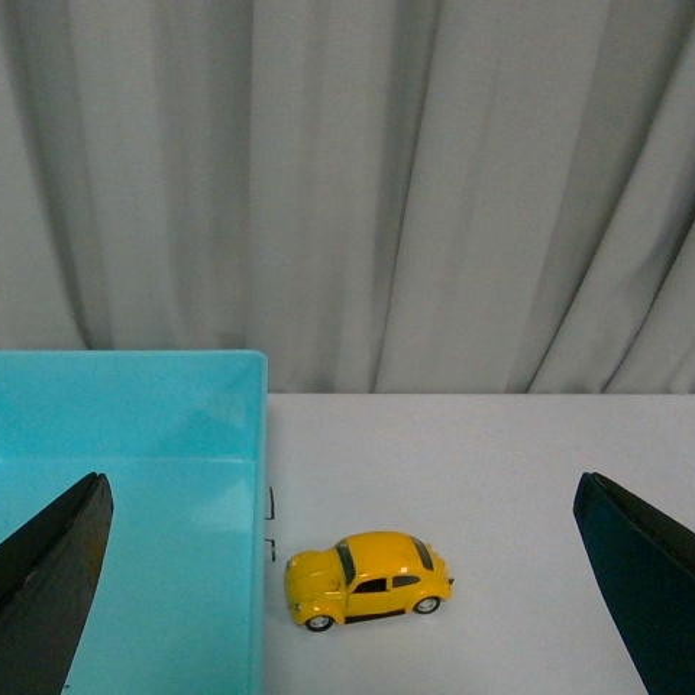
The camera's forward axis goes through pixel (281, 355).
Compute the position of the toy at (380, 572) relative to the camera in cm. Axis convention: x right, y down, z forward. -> [5.9, 13.0, 34.5]
